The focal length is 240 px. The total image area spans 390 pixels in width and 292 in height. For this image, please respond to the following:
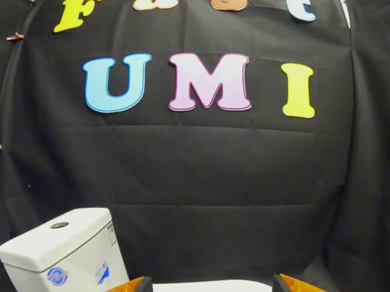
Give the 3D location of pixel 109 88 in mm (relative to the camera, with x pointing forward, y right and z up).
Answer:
(1044, -385, 311)

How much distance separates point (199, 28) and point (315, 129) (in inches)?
32.02

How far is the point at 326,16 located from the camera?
3.826 ft

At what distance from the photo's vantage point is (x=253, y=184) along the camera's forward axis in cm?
103.3

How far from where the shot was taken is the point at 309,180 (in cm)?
105.3

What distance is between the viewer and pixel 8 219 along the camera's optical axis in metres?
0.895

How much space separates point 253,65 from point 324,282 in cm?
132.8

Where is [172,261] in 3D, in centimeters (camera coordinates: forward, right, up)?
(99.8, -11.2, -59.7)

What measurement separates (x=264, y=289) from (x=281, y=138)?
75.1cm

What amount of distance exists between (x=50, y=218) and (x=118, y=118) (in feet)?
2.063

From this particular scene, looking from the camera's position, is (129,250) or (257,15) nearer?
(129,250)

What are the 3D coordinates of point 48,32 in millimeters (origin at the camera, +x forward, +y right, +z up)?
(1039, -820, 769)

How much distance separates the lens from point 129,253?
0.987 metres

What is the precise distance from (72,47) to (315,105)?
125.6 cm

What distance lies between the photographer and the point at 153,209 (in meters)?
1.004

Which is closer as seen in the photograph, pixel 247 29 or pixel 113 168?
pixel 113 168

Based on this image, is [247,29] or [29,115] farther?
[247,29]

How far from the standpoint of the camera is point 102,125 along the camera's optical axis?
3.353 ft

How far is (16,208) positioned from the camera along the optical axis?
0.930 metres

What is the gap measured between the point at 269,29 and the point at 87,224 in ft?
4.294

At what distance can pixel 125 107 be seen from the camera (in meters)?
1.038
